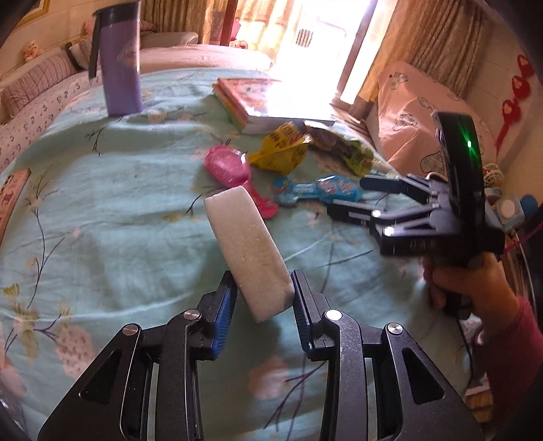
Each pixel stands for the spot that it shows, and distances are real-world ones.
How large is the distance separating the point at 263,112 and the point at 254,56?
5.131 feet

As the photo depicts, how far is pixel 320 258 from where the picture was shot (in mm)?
177

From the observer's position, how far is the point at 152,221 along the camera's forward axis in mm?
164

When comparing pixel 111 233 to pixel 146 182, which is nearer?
pixel 111 233

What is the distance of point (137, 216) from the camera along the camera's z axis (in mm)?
163

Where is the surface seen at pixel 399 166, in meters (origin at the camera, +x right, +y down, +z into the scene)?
(0.827, -0.339, 1.022)

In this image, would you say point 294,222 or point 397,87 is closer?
point 294,222

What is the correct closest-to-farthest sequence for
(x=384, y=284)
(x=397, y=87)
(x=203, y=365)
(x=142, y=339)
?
(x=142, y=339) < (x=203, y=365) < (x=384, y=284) < (x=397, y=87)

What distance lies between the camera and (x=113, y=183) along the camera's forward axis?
17.8cm

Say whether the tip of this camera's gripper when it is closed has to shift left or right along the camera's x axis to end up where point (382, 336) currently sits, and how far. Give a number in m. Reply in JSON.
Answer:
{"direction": "right", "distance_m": 0.049}

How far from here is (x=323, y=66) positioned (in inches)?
93.63

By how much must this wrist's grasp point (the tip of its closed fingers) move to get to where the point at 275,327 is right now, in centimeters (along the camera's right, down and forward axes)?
(1.0, 3.9, 0.4)

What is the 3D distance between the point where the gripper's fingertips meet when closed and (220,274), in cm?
3.7

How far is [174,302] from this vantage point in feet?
0.428

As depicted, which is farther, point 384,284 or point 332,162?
point 332,162

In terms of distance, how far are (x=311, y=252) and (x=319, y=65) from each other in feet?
11.087

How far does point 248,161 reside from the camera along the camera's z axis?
0.722 ft

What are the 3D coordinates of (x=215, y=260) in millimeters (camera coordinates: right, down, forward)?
(-35, 29, 157)

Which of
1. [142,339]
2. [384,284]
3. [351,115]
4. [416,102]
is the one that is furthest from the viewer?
[351,115]

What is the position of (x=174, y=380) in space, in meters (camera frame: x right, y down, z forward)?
(-0.025, 0.046, 0.044)

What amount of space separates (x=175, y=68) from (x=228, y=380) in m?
1.369

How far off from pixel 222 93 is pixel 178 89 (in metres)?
0.122

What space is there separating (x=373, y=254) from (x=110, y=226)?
25.2 cm

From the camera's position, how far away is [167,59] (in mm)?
931

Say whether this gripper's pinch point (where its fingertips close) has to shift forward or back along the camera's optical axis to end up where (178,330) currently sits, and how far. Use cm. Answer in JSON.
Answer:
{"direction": "back", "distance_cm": 6.4}

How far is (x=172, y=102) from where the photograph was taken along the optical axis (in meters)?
0.285

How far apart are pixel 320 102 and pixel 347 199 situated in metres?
2.147
